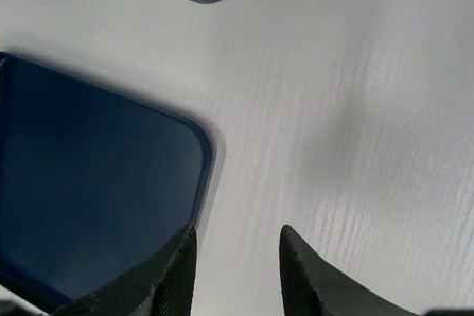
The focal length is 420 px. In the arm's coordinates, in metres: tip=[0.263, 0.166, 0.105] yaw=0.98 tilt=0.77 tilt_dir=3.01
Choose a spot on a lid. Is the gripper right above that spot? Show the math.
Lid: at (90, 174)
Going straight down, the gripper lands at: (302, 187)
Gap right in the image: about -0.150 m
Gap up in the image: about -0.004 m
Image right, in the arm's axes = (cos(yaw), sin(yaw)) = (cos(0.98), sin(0.98)) = (0.557, 0.830)
Image up, in the arm's axes = (-sin(yaw), cos(yaw)) = (-0.830, 0.557)
Move = gap right * image right + gap up * image up = -0.150 * (0.557, 0.830) + (-0.004) * (-0.830, 0.557) = (-0.080, -0.127) m
Goal = tip + move = (0.263, 0.166) + (-0.080, -0.127) = (0.183, 0.039) m
Distance to move = sqrt((-0.080)^2 + (-0.127)^2) = 0.150 m
Lined up (within 0.02 m)? 0.150 >= 0.02, so no
